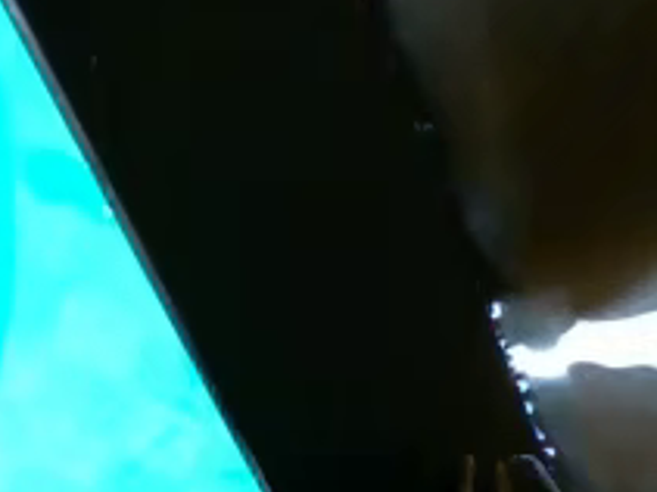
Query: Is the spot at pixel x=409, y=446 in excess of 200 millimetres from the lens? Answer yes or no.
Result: No
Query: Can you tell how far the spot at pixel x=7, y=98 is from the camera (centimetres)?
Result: The depth is 12.7 centimetres.
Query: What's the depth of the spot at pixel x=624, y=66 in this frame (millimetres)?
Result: 97 millimetres.
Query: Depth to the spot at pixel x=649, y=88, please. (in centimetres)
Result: It's roughly 9.8 centimetres from the lens.
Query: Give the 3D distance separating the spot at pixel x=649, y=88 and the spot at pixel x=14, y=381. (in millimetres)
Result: The distance is about 101 millimetres.
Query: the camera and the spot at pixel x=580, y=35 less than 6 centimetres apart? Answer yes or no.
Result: No
